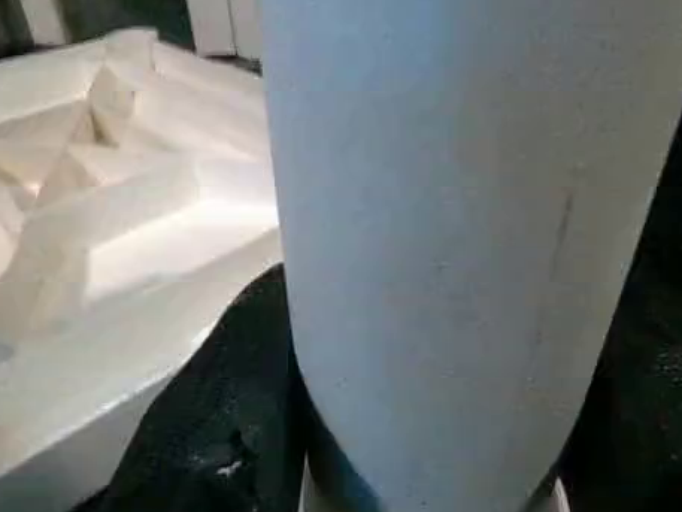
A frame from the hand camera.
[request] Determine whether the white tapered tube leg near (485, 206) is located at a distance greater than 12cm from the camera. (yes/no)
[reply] no
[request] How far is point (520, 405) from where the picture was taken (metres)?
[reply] About 0.061m from the camera.
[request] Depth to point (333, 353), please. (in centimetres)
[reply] 6.5cm, roughly.
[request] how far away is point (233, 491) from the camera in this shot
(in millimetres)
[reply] That's 59mm.
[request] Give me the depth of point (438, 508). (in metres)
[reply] Approximately 0.070m.
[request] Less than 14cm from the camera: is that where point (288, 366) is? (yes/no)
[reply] yes
